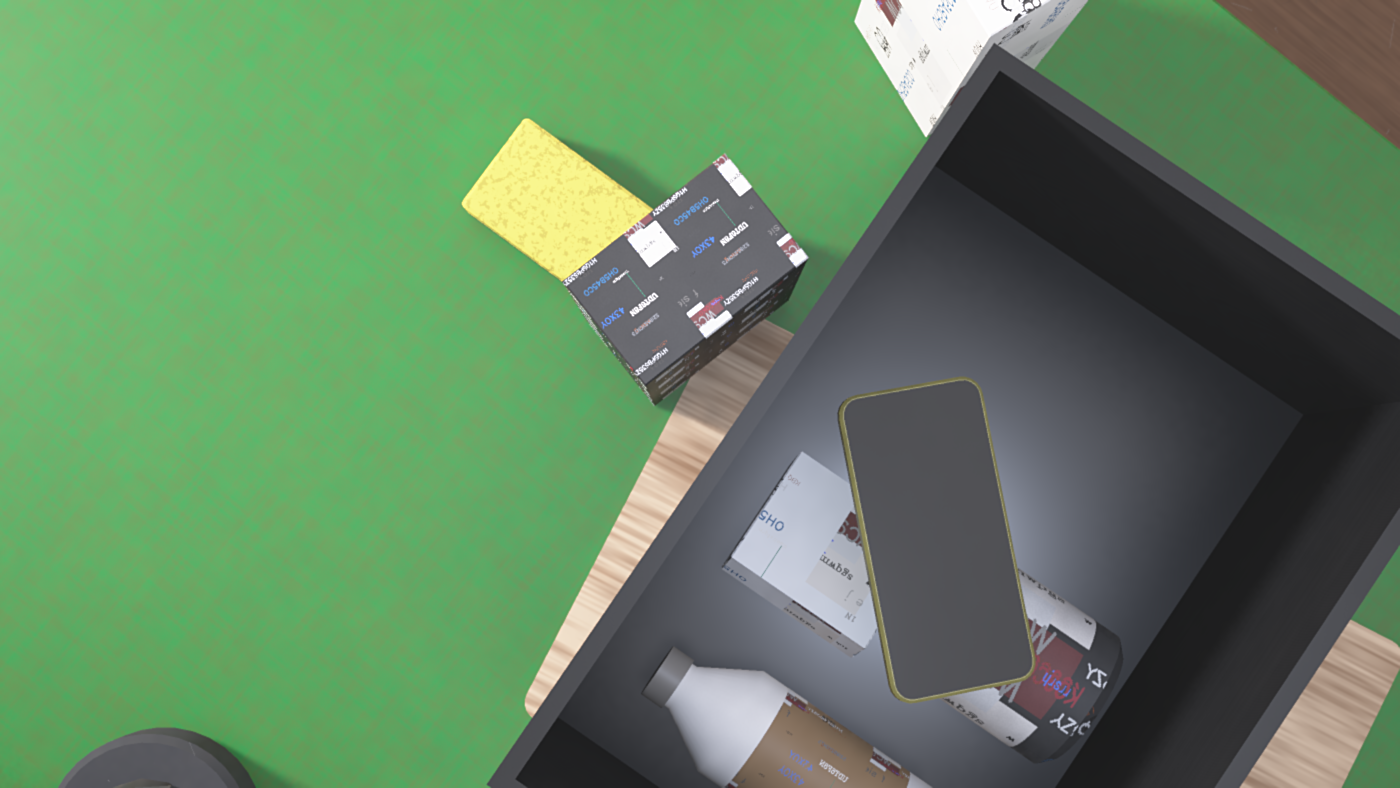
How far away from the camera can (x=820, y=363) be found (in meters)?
0.974

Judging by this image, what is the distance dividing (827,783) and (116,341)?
1.478 feet

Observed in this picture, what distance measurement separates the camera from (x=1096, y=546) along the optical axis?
0.969 m

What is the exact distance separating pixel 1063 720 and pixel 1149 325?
0.746ft

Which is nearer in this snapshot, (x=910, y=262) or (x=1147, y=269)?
(x=1147, y=269)

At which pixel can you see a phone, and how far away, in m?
(936, 539), 0.879 m

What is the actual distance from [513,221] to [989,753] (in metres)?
0.382

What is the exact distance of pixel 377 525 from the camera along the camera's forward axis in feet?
3.188

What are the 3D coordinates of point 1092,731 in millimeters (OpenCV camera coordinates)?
(211, 182, 963)

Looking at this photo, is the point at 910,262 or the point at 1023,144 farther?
the point at 910,262

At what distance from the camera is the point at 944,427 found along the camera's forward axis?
2.906 feet

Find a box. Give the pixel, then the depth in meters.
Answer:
[688,279], 0.803 meters

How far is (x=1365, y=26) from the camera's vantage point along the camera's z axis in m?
1.794

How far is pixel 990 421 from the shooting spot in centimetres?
97.2

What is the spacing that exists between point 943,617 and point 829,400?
0.152 meters

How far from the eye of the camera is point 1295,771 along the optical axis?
96.2 centimetres

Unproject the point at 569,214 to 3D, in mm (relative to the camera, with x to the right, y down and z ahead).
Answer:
(-69, -95, 952)

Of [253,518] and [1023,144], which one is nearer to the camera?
[1023,144]

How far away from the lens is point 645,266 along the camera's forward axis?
0.803 m
